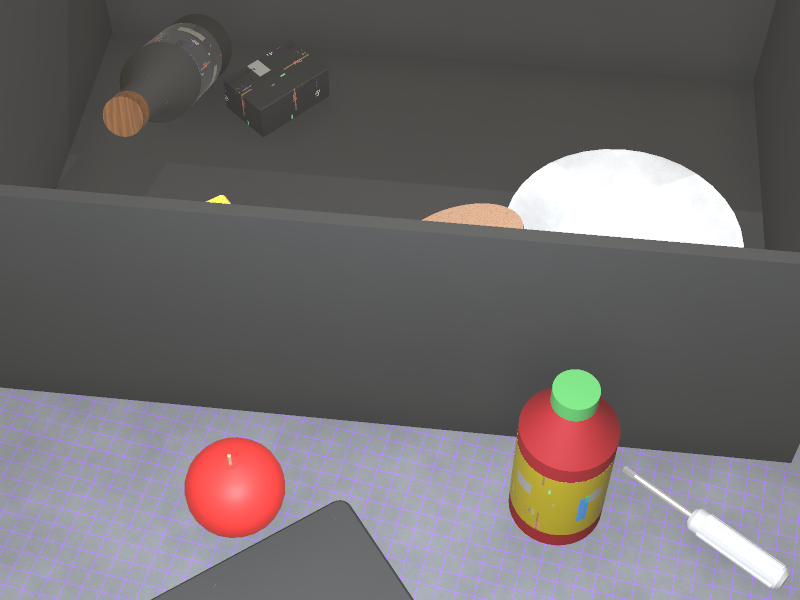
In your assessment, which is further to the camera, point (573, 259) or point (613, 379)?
point (613, 379)

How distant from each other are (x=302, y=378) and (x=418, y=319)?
115 millimetres

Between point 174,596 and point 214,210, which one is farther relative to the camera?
point 174,596

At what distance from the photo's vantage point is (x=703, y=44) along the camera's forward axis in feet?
3.84

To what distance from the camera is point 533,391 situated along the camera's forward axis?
92.7 centimetres

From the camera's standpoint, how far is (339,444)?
0.97m

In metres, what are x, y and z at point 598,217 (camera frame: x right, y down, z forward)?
(0.161, -0.067, 1.094)

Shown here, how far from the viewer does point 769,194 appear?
108.0 cm

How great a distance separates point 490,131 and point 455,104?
4.4cm

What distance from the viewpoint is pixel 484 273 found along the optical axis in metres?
0.83

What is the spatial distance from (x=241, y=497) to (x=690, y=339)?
1.013ft

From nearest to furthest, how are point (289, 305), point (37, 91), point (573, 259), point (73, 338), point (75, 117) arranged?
point (573, 259)
point (289, 305)
point (73, 338)
point (37, 91)
point (75, 117)

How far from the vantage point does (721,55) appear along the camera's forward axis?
46.34 inches

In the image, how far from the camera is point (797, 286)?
2.647 ft

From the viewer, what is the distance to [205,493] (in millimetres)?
885

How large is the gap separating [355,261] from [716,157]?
1.430 ft

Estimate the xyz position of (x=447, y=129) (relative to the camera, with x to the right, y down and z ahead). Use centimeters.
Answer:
(4.1, -14.7, 116.0)
